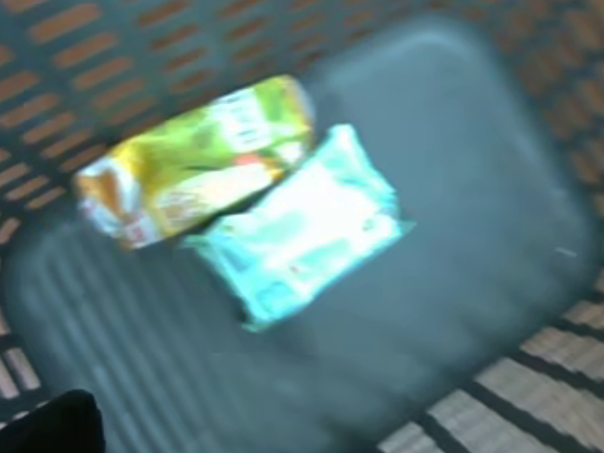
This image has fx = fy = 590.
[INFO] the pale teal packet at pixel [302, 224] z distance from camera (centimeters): 36
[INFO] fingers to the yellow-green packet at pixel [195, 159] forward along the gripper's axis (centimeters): 25
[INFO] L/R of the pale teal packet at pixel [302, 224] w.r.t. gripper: left
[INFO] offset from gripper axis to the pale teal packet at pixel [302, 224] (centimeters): 4 left, 9 down
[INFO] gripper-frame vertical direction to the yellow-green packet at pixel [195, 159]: down
